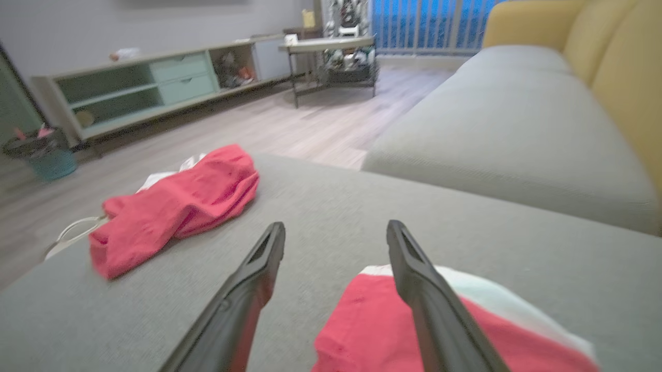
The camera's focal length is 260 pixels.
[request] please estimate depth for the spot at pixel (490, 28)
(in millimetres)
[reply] 2008 millimetres
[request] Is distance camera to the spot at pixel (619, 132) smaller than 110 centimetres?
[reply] yes
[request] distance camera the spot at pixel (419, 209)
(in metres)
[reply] 0.333 metres
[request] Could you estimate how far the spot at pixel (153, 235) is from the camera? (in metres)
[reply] 0.301 metres
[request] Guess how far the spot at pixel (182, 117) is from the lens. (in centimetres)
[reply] 217.7 centimetres
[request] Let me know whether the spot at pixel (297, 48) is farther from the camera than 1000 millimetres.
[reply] yes
